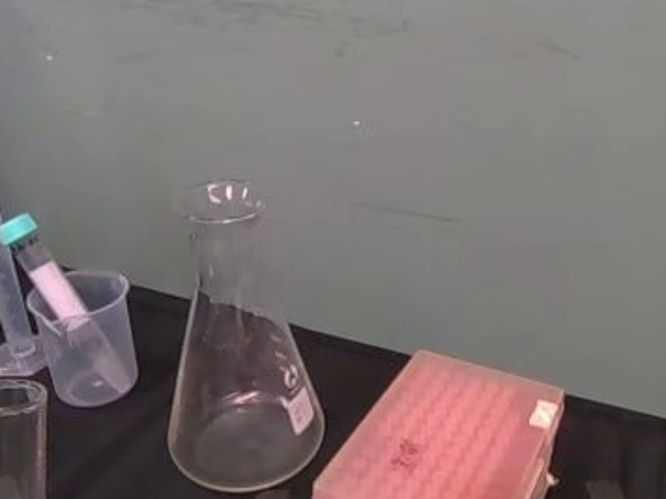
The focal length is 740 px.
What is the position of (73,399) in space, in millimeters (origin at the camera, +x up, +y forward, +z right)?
(-90, 455, -155)

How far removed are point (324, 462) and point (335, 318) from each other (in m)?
0.456

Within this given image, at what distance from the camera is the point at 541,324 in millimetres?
726

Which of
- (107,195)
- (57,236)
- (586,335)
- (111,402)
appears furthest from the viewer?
(57,236)

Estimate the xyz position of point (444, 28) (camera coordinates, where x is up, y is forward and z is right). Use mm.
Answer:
(196, 648, 99)

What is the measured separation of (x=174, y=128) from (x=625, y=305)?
20.47 inches

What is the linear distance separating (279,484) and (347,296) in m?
0.450

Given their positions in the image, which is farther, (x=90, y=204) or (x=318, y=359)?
(x=90, y=204)

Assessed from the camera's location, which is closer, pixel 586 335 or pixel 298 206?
pixel 586 335

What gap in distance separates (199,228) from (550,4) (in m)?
0.399

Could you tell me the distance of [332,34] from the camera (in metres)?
0.703

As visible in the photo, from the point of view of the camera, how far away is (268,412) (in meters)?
0.376

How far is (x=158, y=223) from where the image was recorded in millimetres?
926

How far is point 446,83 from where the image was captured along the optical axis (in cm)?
66.9

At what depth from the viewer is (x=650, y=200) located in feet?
2.039

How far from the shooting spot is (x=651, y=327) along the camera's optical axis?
0.670m

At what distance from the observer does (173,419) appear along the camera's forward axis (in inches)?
15.71

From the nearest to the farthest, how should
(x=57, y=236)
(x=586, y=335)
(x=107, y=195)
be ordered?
1. (x=586, y=335)
2. (x=107, y=195)
3. (x=57, y=236)

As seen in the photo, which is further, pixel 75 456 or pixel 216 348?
pixel 75 456

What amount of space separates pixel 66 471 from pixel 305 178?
17.40 inches

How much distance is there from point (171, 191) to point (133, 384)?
1.479 ft

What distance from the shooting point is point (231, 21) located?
2.467 ft

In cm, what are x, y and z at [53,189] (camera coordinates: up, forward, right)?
(7.8, 99.1, -36.3)
